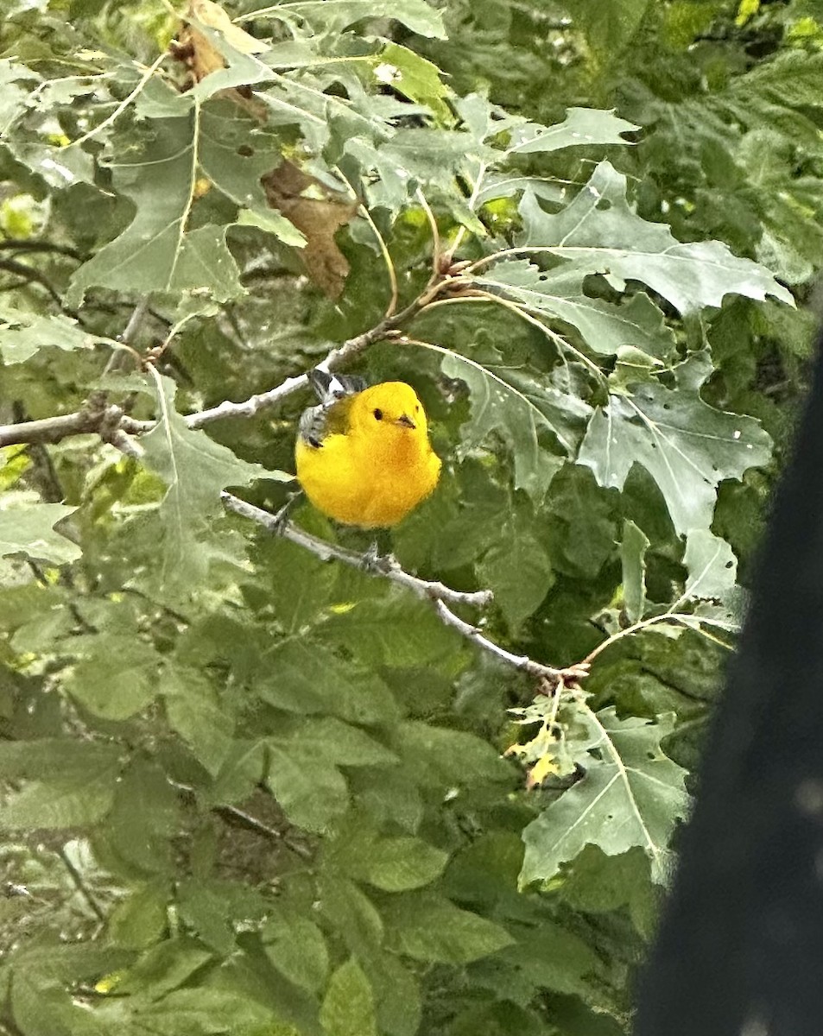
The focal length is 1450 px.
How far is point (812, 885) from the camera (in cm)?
26.9
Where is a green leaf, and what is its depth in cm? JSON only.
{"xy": [642, 249], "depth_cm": 48.9}
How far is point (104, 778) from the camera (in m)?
0.546
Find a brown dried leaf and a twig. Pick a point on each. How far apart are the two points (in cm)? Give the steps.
Brown dried leaf: pixel (313, 222), depth ≈ 51.9 cm
Twig: pixel (356, 559), depth ≈ 55.7 cm
Offset across the image ≈ 12.2 cm
Depth offset = 55.7 - 51.9 = 3.8 cm
Distance = √(offset across the image² + depth offset²) = √(12.2² + 3.8²) = 12.8 cm
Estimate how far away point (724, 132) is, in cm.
56.5
